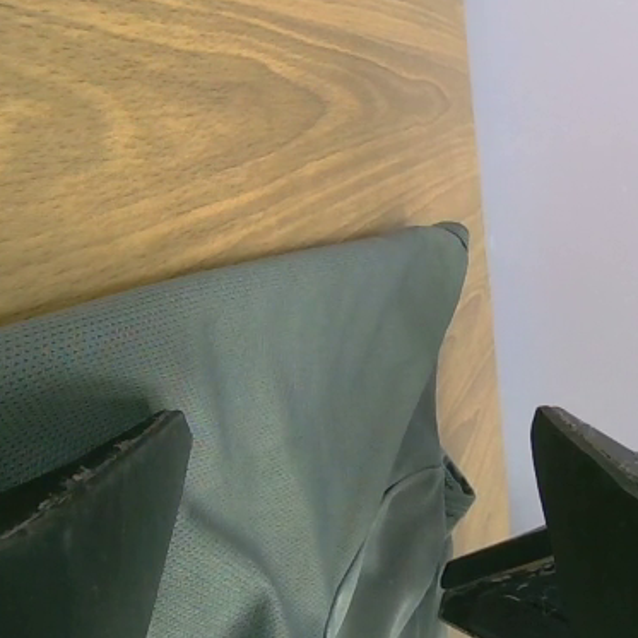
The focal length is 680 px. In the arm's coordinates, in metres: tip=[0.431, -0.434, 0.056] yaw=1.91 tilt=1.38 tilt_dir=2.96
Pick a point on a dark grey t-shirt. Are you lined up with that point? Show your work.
Dark grey t-shirt: at (291, 375)
Where the gripper would land if lowered vertically: (183, 417)
Error right in the picture ≈ 0.053 m
Error up in the picture ≈ 0.015 m
Picture right, in the arm's axes = (cos(yaw), sin(yaw)) = (cos(1.91), sin(1.91)) = (-0.333, 0.943)
Picture up, in the arm's axes = (-sin(yaw), cos(yaw)) = (-0.943, -0.333)
Move = error right × picture right + error up × picture up = 0.053 × (-0.333, 0.943) + 0.015 × (-0.943, -0.333) = (-0.032, 0.045) m
Target = tip + move = (0.431, -0.434) + (-0.032, 0.045) = (0.399, -0.389) m
Distance to move = √((-0.032)² + 0.045²) = 0.055 m
Lined up (within 0.02 m)? 0.055 ≥ 0.02, so no
